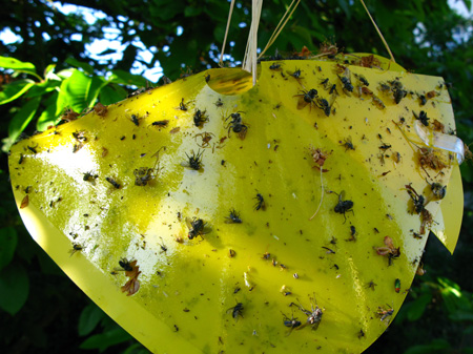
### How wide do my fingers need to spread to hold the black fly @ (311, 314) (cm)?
0.6 cm

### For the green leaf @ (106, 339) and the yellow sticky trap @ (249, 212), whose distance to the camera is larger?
the green leaf

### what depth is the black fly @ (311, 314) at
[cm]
20.2 cm

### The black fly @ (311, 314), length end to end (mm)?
12 mm

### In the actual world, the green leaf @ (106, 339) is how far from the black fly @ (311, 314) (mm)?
260 mm

